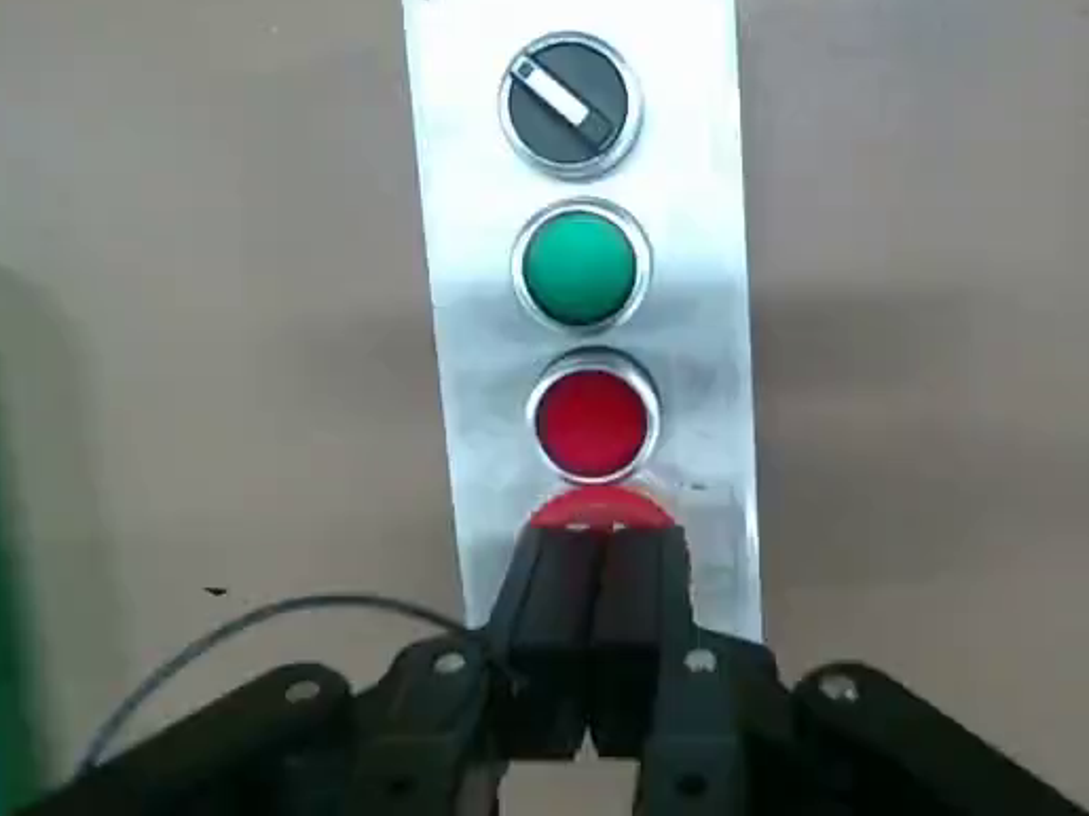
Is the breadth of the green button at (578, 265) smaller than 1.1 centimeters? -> No
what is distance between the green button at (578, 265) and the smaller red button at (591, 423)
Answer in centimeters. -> Around 3.4 centimeters
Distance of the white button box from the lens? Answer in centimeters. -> Around 18.1 centimeters
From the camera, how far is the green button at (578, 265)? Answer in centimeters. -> Around 17.2 centimeters
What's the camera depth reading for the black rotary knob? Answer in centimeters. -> Around 16.4 centimeters
